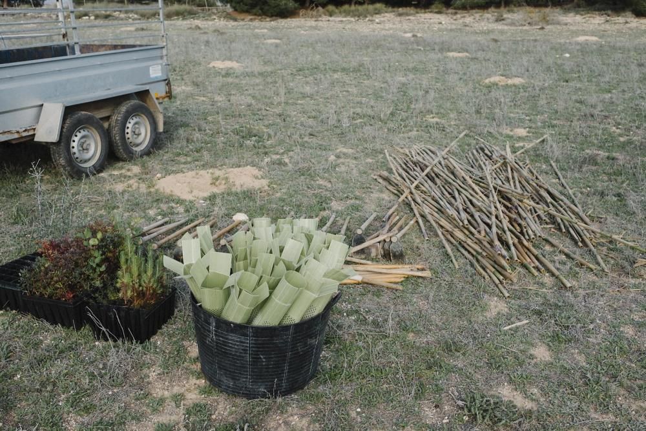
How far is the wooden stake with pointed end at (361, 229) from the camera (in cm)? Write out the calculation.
Edge pixels: (372, 213), (358, 245)
True size ~ 33.1 cm
Size in the image = sqrt((372 - 358)**2 + (245 - 213)**2) = 35 px
Focal length ~ 520 px
Distance = focal length * true size / size in the image = 520 * 33.1 / 35 = 491.8 cm
